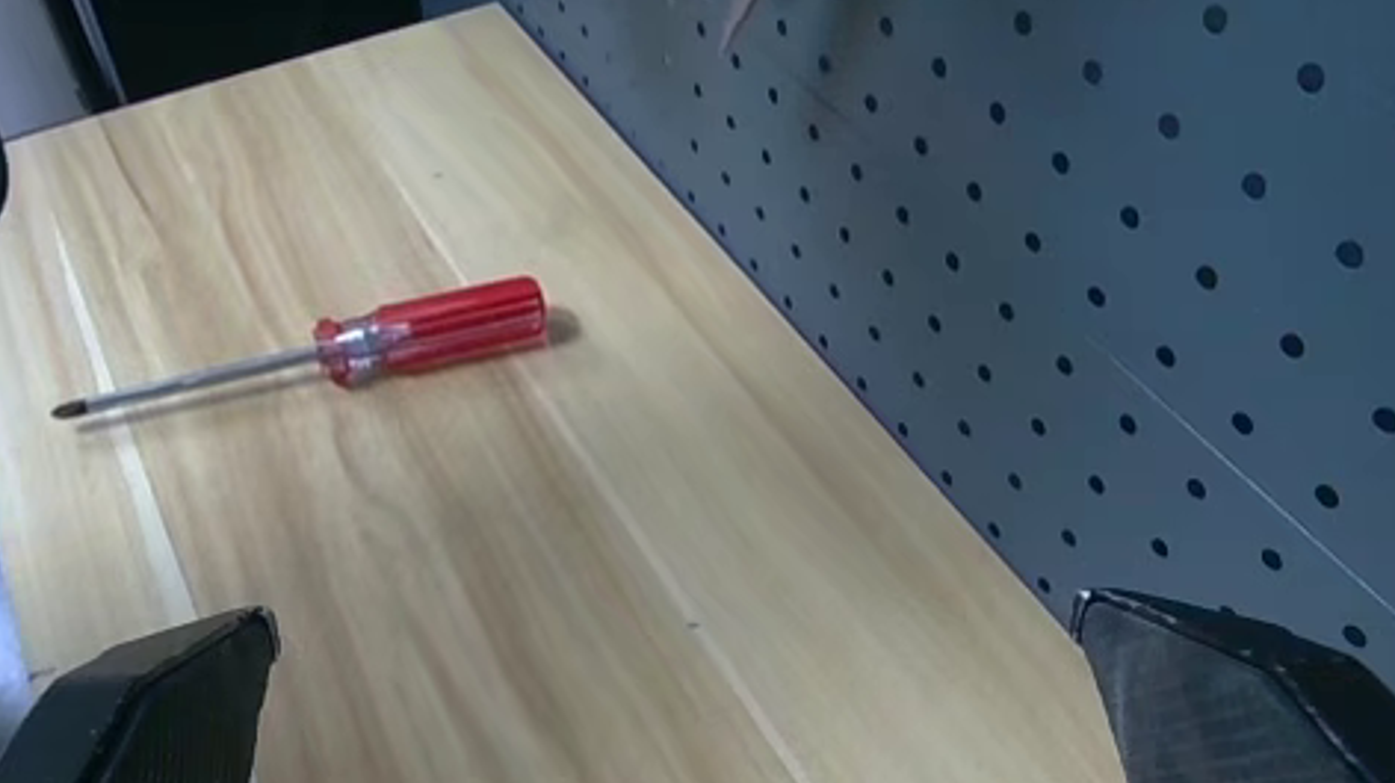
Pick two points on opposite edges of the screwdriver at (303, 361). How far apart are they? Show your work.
Real size ~ 18.1 cm
Endpoints: (58, 417), (545, 306)
Apparent size = sqrt((545 - 58)**2 + (417 - 306)**2) = 499 px
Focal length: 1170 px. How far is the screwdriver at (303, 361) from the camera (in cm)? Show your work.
Distance = focal length * real size / apparent size = 1170 * 18.1 / 499 = 42.4 cm
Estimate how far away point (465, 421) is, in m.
0.415
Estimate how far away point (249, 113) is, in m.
0.541
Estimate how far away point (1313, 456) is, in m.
0.246
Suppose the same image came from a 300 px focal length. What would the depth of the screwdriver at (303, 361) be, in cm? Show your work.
Distance = focal length * real size / apparent size = 300 * 18.1 / 499 = 10.9 cm
